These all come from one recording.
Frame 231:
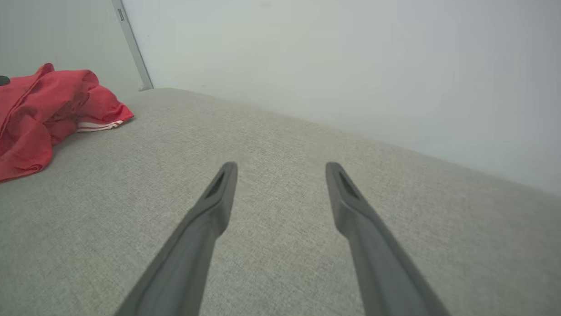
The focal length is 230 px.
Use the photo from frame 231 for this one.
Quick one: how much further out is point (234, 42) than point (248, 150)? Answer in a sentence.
The gap is 262 millimeters.
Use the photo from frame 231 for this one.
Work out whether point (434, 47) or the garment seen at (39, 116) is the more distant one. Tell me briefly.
Looks like point (434, 47).
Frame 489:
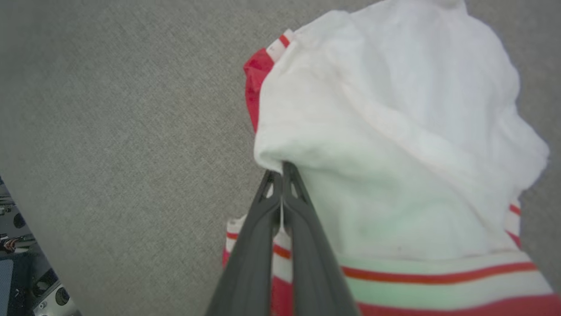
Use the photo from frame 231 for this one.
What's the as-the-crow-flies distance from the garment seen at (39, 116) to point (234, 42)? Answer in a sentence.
They're about 417 millimeters apart.
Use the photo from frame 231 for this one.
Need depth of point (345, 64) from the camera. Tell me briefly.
433 millimeters, roughly.
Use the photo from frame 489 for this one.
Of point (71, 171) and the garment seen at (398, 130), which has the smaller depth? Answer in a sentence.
The closer one is the garment seen at (398, 130).
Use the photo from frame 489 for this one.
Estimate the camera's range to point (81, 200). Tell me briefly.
Roughly 142 millimeters.
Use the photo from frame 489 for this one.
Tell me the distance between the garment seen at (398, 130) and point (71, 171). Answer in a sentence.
It comes to 208 millimeters.
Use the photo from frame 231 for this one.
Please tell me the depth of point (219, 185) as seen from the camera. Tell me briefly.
Depth: 91 millimeters.
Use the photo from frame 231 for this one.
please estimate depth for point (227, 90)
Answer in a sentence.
It's 660 millimeters away.
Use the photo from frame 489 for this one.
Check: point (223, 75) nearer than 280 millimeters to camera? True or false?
true
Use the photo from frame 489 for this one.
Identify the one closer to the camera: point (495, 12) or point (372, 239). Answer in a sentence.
Point (372, 239) is nearer the lens.
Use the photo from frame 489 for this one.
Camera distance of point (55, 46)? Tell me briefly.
Somewhere near 153 millimeters.
